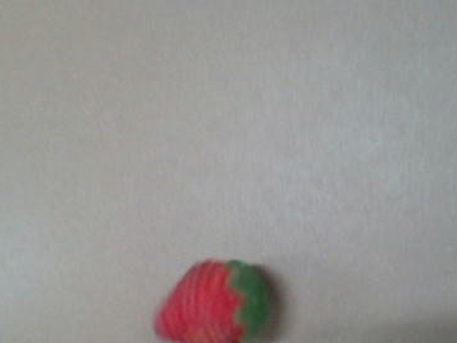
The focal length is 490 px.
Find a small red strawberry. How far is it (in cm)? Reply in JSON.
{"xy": [218, 308], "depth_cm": 17.3}
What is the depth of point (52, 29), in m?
0.228
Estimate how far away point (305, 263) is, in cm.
17.6
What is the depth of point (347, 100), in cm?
17.0
